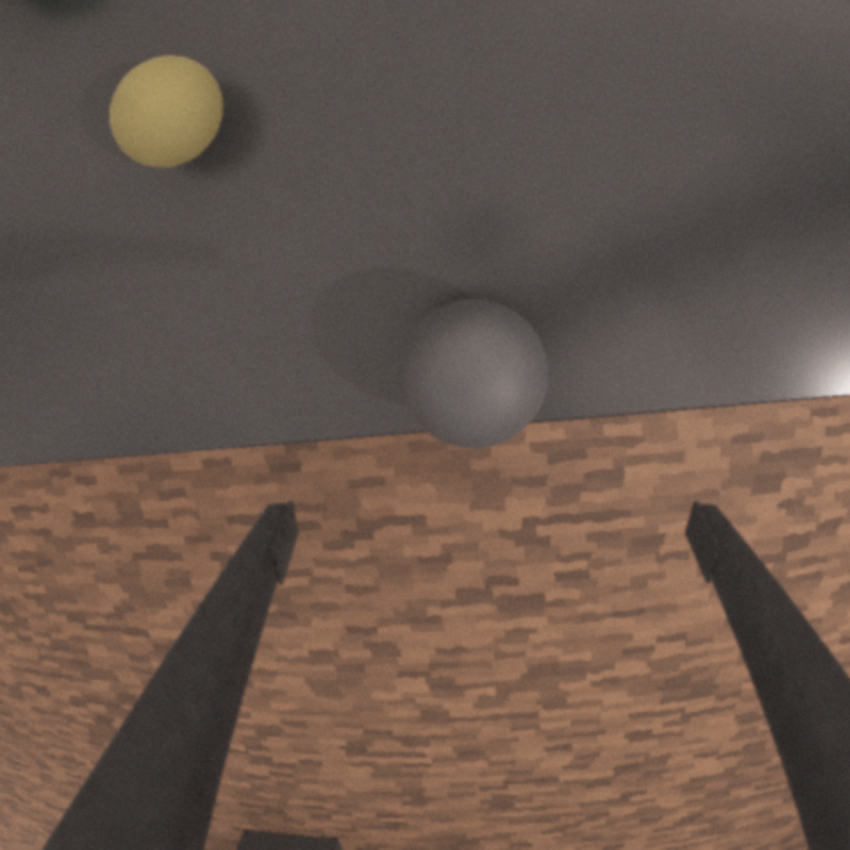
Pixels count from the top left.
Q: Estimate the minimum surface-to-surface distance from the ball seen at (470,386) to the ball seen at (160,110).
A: approx. 137 mm
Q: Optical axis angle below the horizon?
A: approx. 72°
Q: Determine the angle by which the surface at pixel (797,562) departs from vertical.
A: approx. 90°
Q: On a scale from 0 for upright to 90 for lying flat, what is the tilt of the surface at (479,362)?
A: approx. 68°
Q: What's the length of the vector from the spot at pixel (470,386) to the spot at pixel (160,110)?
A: approx. 184 mm
